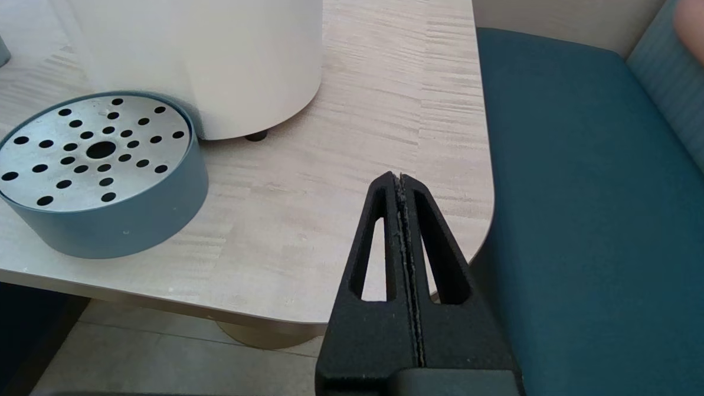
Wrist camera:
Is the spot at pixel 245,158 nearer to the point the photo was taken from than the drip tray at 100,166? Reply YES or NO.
NO
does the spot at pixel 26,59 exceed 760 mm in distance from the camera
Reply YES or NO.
NO
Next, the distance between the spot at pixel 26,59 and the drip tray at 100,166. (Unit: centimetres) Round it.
About 25 cm
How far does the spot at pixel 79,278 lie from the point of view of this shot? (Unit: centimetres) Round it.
About 24 cm
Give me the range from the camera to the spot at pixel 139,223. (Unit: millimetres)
About 240 mm
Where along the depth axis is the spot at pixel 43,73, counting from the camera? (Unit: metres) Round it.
About 0.37 m
